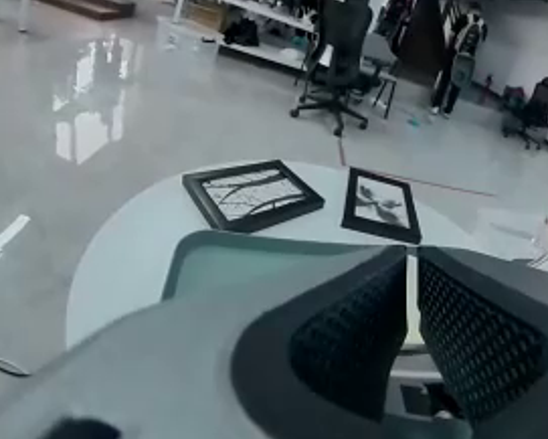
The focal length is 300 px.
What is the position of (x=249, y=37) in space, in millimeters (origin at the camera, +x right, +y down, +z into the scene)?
(-393, -1895, 3093)

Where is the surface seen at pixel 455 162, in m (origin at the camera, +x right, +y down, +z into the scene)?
(1.526, -0.412, 2.317)

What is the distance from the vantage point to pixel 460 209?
1793 mm

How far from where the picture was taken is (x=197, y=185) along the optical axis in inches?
16.11

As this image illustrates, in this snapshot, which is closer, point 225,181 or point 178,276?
point 178,276

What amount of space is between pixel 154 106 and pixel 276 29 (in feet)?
7.216

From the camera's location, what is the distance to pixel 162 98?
6.985 ft

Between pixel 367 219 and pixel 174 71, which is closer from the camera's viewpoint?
pixel 367 219

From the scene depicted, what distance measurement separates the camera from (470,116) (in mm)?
3427

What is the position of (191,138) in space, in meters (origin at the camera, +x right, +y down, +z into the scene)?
(-0.493, -0.436, 1.857)

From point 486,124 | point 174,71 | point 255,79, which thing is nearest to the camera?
point 174,71

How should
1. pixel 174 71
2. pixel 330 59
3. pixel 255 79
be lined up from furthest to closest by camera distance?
pixel 255 79 → pixel 174 71 → pixel 330 59

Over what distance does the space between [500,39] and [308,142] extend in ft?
14.354

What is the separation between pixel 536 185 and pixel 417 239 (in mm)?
2948

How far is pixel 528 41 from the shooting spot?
304.2cm

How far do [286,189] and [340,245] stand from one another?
120 mm

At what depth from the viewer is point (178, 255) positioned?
325mm

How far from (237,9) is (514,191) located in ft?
11.182

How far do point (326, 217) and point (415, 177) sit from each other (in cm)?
184.4

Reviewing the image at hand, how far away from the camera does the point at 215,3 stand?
2.887m

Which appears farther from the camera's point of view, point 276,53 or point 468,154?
point 276,53

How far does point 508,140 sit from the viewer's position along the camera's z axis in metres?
3.137

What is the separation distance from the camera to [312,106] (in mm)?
2338
